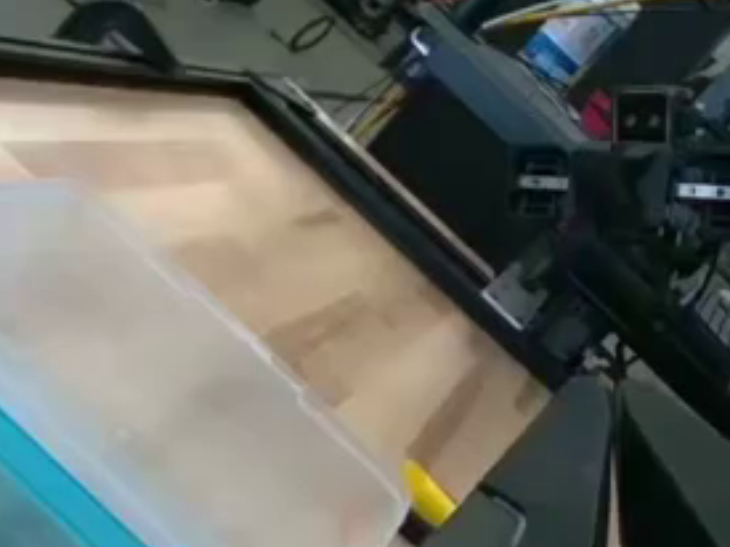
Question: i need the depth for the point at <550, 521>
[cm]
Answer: roughly 6.7 centimetres

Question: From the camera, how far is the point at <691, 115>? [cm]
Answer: roughly 54.7 centimetres

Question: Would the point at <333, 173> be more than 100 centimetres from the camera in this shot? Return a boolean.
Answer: false

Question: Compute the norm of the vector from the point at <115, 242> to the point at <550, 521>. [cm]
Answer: roughly 39.5 centimetres

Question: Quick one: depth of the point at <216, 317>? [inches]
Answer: roughly 17.3 inches

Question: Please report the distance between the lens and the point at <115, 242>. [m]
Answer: roughly 0.438 metres

